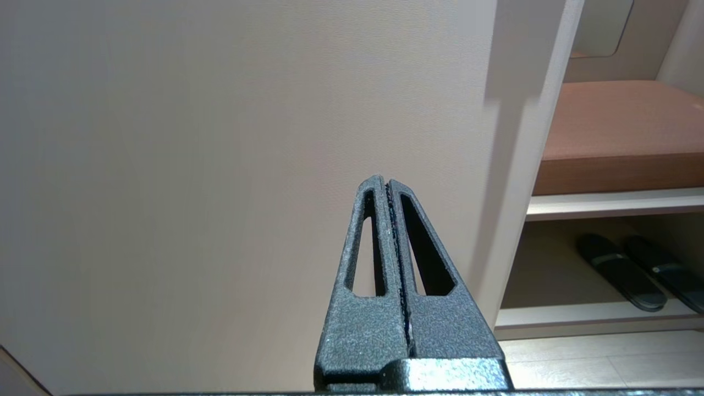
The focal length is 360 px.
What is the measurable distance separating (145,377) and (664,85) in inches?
60.13

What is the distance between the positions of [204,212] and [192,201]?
0.024 metres

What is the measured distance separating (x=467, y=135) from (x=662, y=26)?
37.41 inches

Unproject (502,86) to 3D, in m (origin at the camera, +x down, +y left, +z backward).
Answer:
(-0.150, -0.191, -0.454)

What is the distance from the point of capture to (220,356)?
0.731 meters

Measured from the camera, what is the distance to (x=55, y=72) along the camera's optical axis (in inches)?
16.12

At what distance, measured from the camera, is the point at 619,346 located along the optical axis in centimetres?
91.2

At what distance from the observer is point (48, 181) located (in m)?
0.486

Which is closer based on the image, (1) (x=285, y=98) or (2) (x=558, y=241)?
(1) (x=285, y=98)

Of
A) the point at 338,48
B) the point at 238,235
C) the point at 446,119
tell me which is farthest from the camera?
the point at 238,235

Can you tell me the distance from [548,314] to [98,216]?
1.009 m

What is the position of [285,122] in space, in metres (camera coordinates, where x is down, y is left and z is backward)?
(-0.104, 0.086, -0.461)

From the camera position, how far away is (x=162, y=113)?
0.443m

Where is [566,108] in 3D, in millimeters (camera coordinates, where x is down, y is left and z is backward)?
(-237, -530, -878)

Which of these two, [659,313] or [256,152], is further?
[659,313]

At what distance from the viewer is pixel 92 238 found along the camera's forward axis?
0.544 meters

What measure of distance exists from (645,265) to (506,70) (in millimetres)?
942

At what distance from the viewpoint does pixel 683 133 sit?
74.4 cm

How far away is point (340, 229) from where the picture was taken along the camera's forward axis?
56.3 cm

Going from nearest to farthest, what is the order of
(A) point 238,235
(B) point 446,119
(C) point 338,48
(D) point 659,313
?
1. (C) point 338,48
2. (B) point 446,119
3. (A) point 238,235
4. (D) point 659,313

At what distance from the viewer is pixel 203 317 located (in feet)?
2.171

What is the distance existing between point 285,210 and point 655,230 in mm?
1186

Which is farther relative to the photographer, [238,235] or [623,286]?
[623,286]
